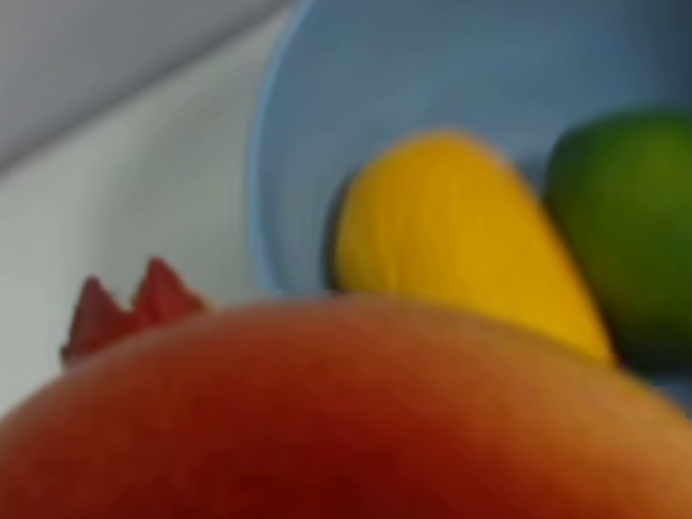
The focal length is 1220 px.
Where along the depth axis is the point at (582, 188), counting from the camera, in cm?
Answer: Maybe 32.6 cm.
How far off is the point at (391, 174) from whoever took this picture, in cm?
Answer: The camera is 33.4 cm from the point at (391, 174).
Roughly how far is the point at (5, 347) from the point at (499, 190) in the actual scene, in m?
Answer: Roughly 0.164 m in a straight line.
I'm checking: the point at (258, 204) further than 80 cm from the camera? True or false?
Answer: False.
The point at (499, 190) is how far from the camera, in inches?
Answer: I'd say 12.9 in.
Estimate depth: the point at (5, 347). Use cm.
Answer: 37.9 cm from the camera.
